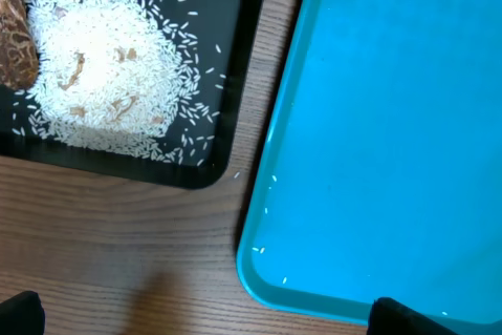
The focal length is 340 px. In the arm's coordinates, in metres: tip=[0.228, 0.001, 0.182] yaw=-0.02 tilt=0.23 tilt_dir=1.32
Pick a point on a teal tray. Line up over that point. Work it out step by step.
Teal tray: at (396, 209)
Spot straight below the gripper: (194, 184)
Error right in the picture ~ 0.177 m
Error up in the picture ~ -0.027 m
Picture right, in the arm's axes = (cos(yaw), sin(yaw)) = (cos(-0.02), sin(-0.02)) = (1.000, -0.020)
Picture up, in the arm's axes = (-sin(yaw), cos(yaw)) = (0.020, 1.000)
Move = error right * picture right + error up * picture up = 0.177 * (1.000, -0.020) + (-0.027) * (0.020, 1.000) = (0.176, -0.031) m
Target = tip + move = (0.228, 0.001) + (0.176, -0.031) = (0.404, -0.030) m
Distance to move = sqrt(0.176**2 + (-0.031)**2) = 0.179 m
Lined up before moving (within 0.02 m)? 0.179 >= 0.02, so no
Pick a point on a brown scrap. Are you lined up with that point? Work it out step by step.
Brown scrap: at (82, 59)
Spot straight below the gripper: (194, 184)
Error right in the picture ~ -0.083 m
Error up in the picture ~ 0.089 m
Picture right, in the arm's axes = (cos(yaw), sin(yaw)) = (cos(-0.02), sin(-0.02)) = (1.000, -0.020)
Picture up, in the arm's axes = (-sin(yaw), cos(yaw)) = (0.020, 1.000)
Move = error right * picture right + error up * picture up = -0.083 * (1.000, -0.020) + 0.089 * (0.020, 1.000) = (-0.081, 0.091) m
Target = tip + move = (0.228, 0.001) + (-0.081, 0.091) = (0.147, 0.092) m
Distance to move = sqrt((-0.081)**2 + 0.091**2) = 0.122 m
Lined up (within 0.02 m)? 0.122 >= 0.02, so no
